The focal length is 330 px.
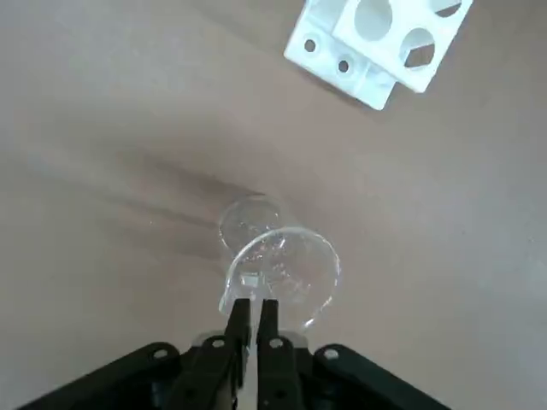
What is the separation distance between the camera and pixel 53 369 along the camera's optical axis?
29.2cm

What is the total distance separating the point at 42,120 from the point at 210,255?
164 mm

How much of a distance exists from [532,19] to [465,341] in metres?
0.375

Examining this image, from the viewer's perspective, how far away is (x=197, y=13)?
0.241m

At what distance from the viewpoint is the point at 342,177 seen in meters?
0.313

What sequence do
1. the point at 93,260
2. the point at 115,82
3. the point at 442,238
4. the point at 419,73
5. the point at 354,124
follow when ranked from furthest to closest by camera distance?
the point at 442,238
the point at 354,124
the point at 93,260
the point at 115,82
the point at 419,73

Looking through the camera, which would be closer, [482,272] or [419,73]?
[419,73]

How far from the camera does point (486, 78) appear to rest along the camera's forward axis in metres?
0.323

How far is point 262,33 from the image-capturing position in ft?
0.841

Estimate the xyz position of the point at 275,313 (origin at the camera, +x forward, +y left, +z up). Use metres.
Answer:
(0.134, 0.000, -0.042)

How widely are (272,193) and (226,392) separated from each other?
207 mm

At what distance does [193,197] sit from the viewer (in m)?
0.280

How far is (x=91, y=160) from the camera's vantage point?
251 mm

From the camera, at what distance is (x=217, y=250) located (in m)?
0.300

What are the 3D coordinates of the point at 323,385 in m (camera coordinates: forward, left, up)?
(0.099, -0.015, -0.053)

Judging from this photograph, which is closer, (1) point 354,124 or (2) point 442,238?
(1) point 354,124

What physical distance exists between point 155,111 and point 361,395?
0.236 metres

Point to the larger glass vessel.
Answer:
(280, 271)
